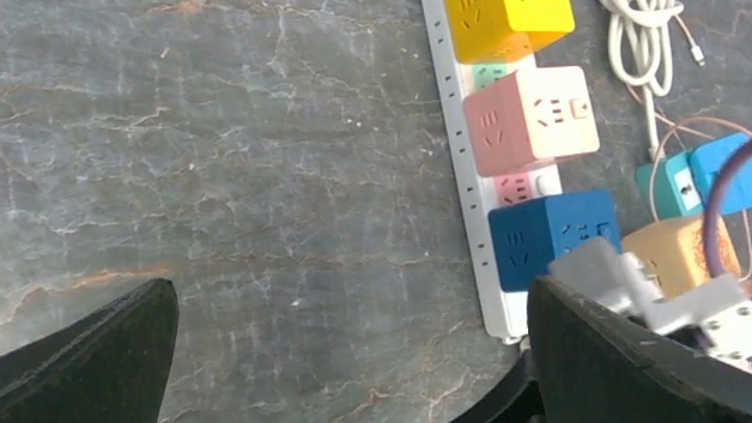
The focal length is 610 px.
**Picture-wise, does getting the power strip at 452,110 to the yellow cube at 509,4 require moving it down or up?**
up

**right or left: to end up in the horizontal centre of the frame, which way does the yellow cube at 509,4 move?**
left

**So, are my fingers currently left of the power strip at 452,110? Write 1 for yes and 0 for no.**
1

